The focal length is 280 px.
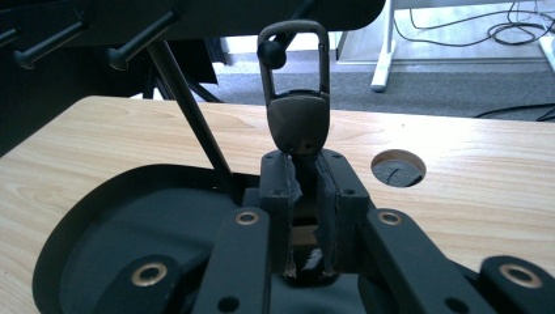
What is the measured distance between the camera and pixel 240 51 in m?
2.022

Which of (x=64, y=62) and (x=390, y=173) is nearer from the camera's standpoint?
(x=390, y=173)

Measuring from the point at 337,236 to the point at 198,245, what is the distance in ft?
0.669

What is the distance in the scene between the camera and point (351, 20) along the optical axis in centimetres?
11.6

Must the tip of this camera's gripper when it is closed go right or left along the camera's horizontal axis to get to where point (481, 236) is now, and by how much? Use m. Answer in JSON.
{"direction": "right", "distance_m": 0.147}

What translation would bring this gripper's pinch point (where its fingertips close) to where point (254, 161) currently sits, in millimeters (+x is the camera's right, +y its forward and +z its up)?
(-33, 208, 4)

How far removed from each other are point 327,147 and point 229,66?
178.8 centimetres

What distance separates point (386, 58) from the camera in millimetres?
1605

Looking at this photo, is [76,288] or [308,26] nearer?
[308,26]

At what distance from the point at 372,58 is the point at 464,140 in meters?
1.570

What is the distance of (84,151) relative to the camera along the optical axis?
39.8 cm

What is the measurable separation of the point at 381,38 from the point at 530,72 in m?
0.807

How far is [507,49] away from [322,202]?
1.974 metres

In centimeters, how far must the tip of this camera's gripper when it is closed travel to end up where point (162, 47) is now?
11.5

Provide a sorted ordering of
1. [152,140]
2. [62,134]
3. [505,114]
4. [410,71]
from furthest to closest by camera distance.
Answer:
[410,71], [505,114], [62,134], [152,140]

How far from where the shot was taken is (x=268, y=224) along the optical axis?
70mm

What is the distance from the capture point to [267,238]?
65 mm

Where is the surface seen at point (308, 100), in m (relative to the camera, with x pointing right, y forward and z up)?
(0.009, 0.083, 0.017)

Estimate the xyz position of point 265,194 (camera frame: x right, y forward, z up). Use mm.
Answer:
(-3, 79, -10)

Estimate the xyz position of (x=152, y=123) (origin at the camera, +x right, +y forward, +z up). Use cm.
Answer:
(-18.2, 41.7, 5.0)

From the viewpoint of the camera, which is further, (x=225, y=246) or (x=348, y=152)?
(x=348, y=152)

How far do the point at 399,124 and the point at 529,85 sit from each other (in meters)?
1.447

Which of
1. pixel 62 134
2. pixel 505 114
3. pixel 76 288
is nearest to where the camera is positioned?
pixel 76 288

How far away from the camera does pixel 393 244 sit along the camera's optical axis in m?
0.062

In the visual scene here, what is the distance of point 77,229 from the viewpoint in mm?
280

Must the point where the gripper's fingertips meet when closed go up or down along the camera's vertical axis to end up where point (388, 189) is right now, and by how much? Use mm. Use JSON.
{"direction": "down", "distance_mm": 21}

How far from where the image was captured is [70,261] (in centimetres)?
26.5
